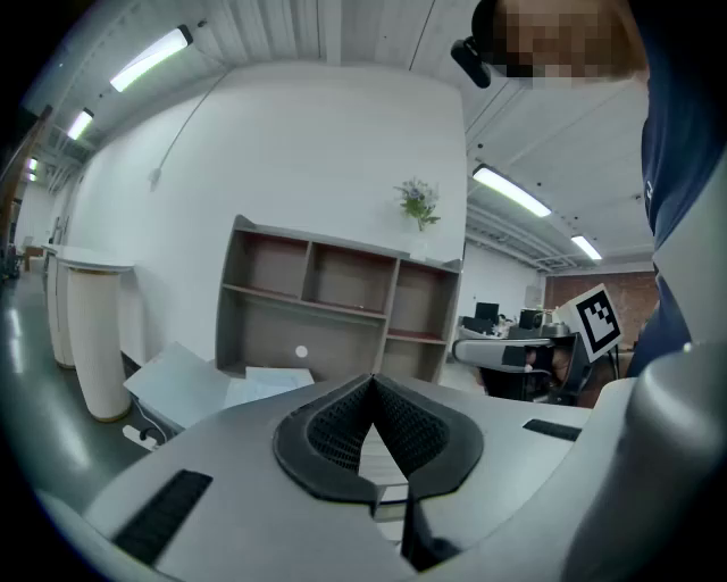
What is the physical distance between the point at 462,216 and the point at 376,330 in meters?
0.690

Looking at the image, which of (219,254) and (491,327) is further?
(491,327)

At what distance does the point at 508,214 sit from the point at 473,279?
1.536 m

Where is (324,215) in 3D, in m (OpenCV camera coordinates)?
(-0.178, -0.321, 0.683)

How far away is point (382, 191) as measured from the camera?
70.7cm

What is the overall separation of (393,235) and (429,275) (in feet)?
0.777

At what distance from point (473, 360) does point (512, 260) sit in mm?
5079

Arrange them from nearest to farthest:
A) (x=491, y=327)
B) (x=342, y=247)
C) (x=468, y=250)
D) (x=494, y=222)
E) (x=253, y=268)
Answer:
(x=342, y=247) < (x=253, y=268) < (x=491, y=327) < (x=494, y=222) < (x=468, y=250)

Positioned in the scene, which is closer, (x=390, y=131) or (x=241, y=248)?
(x=241, y=248)

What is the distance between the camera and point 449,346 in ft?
1.962

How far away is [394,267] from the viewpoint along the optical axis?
592 millimetres

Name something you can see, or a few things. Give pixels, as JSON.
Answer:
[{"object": "folder", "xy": [182, 380]}]

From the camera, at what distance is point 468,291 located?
11.329 feet

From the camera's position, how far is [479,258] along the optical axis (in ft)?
11.463

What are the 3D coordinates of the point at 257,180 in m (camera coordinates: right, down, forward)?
(-0.517, -0.527, 0.651)

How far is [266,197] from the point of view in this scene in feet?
2.156

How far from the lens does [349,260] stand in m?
0.693

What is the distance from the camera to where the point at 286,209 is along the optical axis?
667mm
